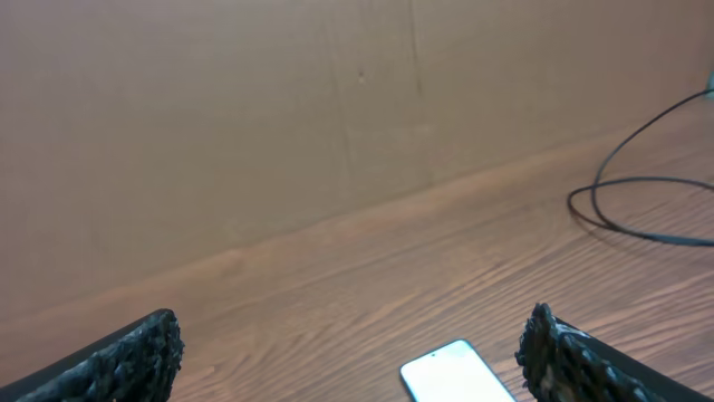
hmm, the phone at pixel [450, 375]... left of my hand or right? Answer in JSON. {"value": "right"}
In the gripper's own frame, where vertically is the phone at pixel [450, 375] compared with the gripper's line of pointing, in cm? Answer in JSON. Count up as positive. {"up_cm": -21.7}
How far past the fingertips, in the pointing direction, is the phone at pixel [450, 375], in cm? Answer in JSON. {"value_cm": 15.7}
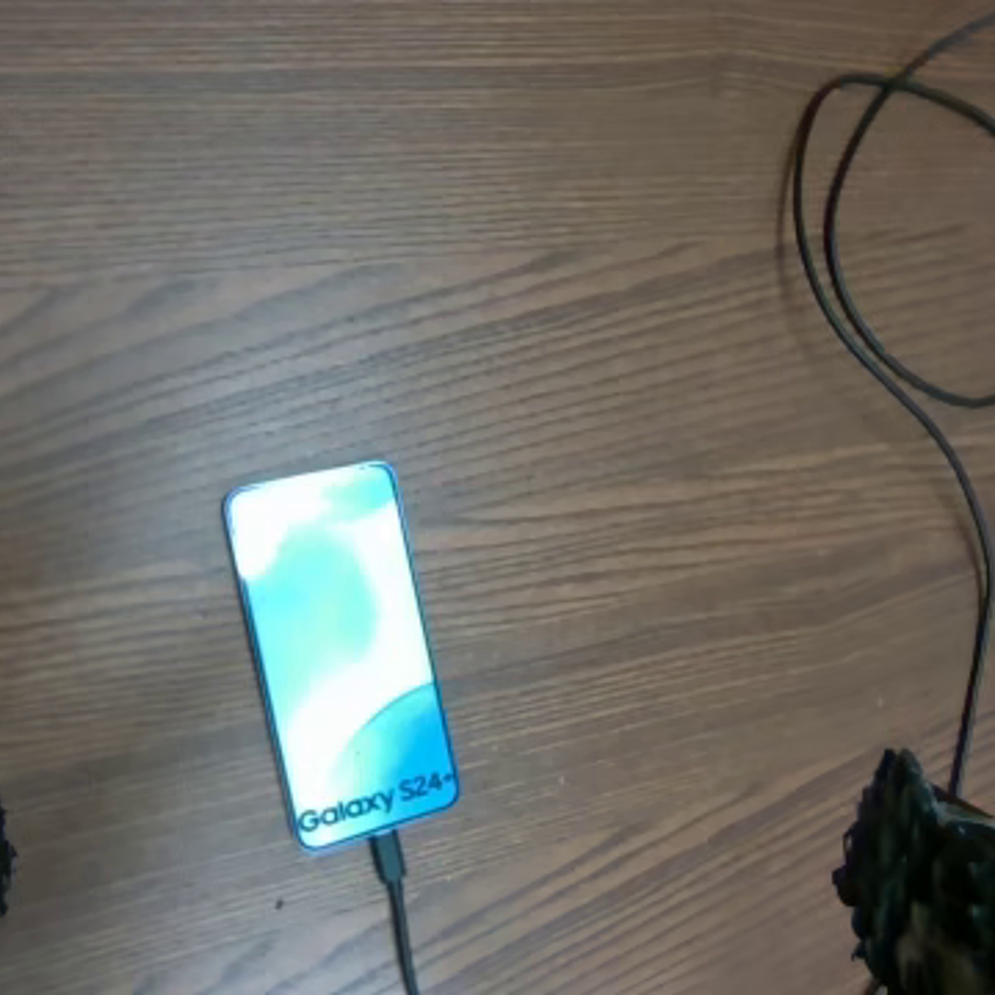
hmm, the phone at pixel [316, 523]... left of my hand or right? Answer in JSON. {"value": "left"}
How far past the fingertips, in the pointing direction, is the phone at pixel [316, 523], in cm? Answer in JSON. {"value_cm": 27.4}
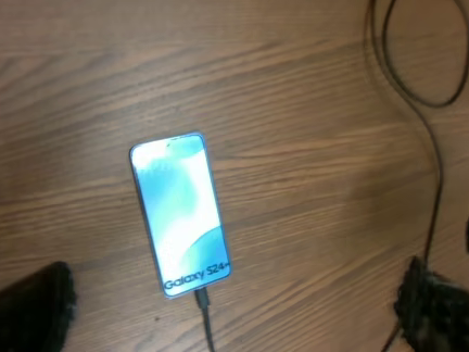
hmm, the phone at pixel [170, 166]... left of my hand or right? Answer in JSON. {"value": "left"}
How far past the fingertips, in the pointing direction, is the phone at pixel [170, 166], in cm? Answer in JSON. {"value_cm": 24.4}
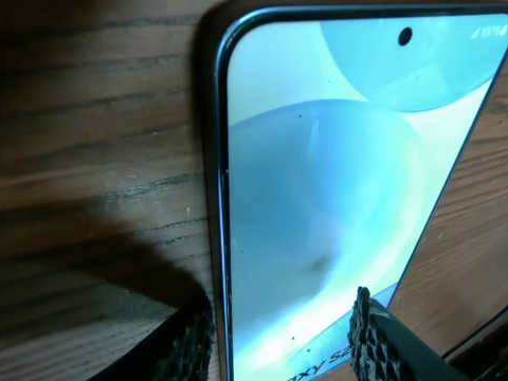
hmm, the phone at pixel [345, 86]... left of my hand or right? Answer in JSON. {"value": "right"}
